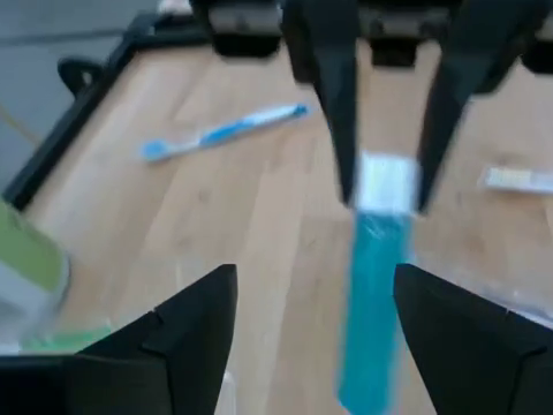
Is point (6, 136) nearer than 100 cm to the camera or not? No
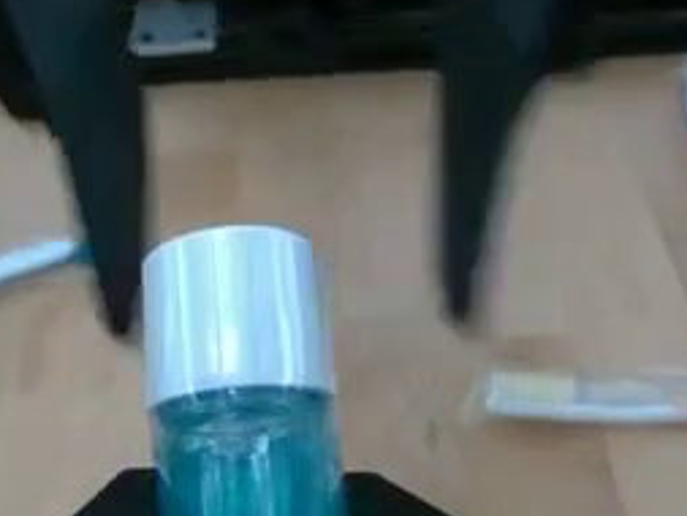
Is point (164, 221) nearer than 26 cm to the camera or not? No
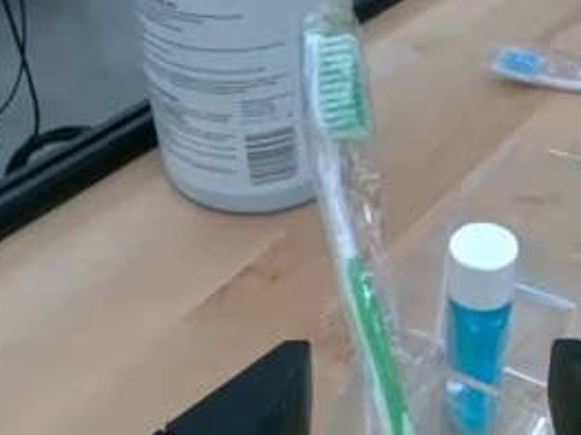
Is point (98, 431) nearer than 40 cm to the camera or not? Yes
